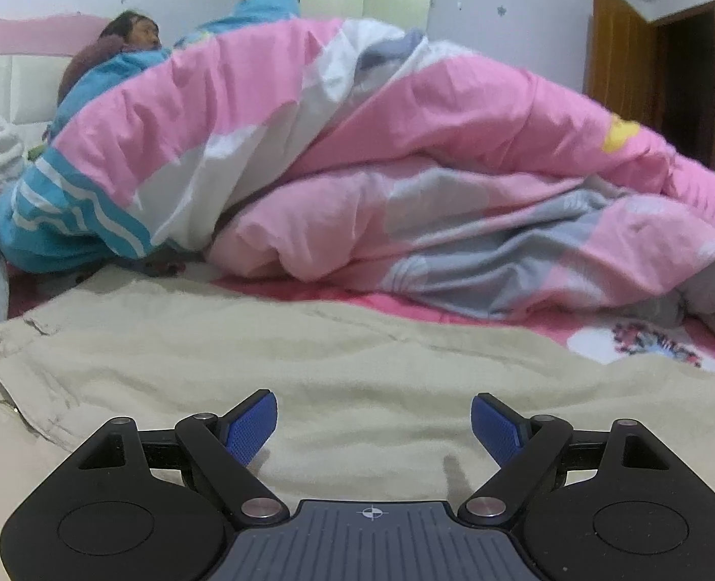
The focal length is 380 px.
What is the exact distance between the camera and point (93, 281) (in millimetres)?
299

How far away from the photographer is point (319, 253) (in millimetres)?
325

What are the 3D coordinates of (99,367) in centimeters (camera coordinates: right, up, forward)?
(-15.7, -4.4, 18.8)

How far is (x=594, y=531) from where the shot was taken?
1.84 inches

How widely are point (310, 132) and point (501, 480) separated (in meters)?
0.293

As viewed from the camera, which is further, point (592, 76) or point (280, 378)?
point (592, 76)

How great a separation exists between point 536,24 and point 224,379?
2.636m

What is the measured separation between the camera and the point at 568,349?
312 mm

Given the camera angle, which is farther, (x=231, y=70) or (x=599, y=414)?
(x=231, y=70)

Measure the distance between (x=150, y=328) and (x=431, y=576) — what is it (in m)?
0.267

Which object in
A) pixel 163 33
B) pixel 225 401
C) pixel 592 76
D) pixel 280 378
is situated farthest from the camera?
pixel 592 76

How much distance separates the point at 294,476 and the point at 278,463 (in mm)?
10

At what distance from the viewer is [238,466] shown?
75mm

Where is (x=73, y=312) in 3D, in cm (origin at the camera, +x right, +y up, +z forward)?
(-23.8, -1.5, 25.2)

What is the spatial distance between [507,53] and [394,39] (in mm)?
2200

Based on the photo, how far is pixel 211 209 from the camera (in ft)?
1.005

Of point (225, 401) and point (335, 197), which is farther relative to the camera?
point (335, 197)

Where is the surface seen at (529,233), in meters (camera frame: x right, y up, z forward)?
(0.168, 0.058, 0.343)

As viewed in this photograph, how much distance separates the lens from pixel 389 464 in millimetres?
151

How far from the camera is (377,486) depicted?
137mm

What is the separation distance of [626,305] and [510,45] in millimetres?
2246

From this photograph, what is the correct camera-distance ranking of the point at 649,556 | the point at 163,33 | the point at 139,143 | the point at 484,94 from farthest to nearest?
1. the point at 163,33
2. the point at 484,94
3. the point at 139,143
4. the point at 649,556

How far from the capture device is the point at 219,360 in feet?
0.741
